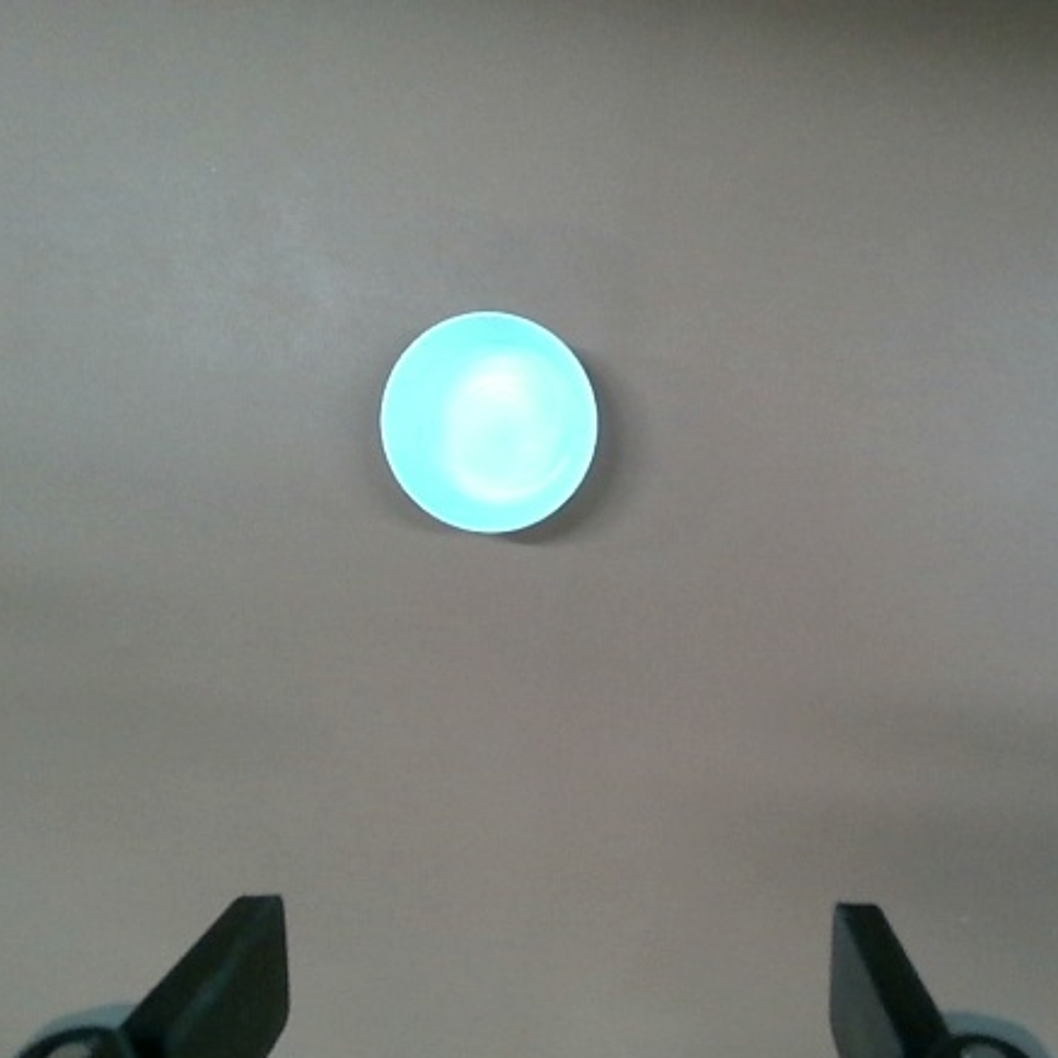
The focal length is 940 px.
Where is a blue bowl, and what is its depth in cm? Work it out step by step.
Pixel: (491, 423)
Edges: (489, 312), (489, 535)
Size in the image = 535 - 312 = 223 px
Physical size ≈ 12.3 cm
Distance from the camera = focal length * physical size / size in the image = 940 * 12.3 / 223 = 51.8 cm
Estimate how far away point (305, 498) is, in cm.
56.1
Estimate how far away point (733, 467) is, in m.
0.552
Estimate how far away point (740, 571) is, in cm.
55.7
